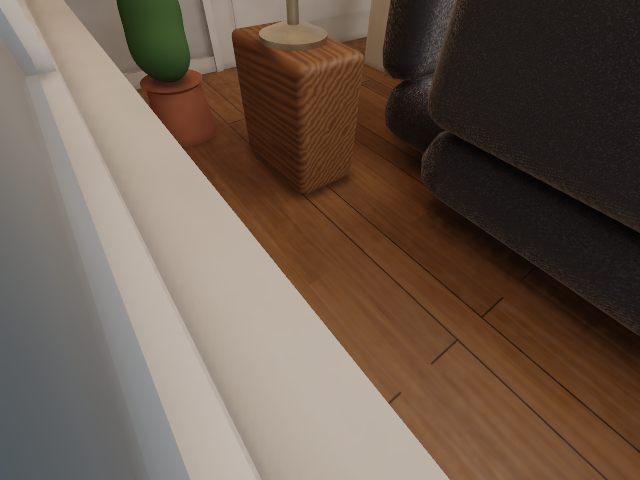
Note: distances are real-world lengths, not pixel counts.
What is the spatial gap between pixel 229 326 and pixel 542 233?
1016 millimetres

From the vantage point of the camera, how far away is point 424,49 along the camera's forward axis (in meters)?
1.241

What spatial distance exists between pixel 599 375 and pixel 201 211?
1.206 m

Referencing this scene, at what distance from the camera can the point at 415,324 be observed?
3.305 ft

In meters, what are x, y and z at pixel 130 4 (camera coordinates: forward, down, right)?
(1.237, -0.948, -0.763)

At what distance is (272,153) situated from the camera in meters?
1.444

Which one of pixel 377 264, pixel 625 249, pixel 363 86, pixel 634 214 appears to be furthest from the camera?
pixel 363 86

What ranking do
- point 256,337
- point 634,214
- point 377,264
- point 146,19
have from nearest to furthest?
point 256,337 < point 634,214 < point 377,264 < point 146,19

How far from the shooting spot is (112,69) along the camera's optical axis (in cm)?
54.0

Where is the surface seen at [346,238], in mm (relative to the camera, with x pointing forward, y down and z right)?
(1248, -6, 108)

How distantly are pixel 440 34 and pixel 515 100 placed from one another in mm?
628

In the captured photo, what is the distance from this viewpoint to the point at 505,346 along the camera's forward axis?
3.168ft

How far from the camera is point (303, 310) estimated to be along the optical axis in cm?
24.1

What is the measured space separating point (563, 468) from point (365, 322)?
596 millimetres

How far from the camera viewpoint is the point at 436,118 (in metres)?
1.030

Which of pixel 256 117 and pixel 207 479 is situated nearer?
pixel 207 479

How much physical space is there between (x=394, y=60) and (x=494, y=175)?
66.5 centimetres

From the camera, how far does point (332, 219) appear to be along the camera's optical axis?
131.8 centimetres

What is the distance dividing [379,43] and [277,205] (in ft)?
5.721

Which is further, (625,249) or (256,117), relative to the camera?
(256,117)

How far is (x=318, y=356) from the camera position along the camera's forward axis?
8.58 inches

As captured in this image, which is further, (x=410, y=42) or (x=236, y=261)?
(x=410, y=42)

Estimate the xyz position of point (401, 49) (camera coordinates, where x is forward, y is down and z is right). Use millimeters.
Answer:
(1244, -771, 330)
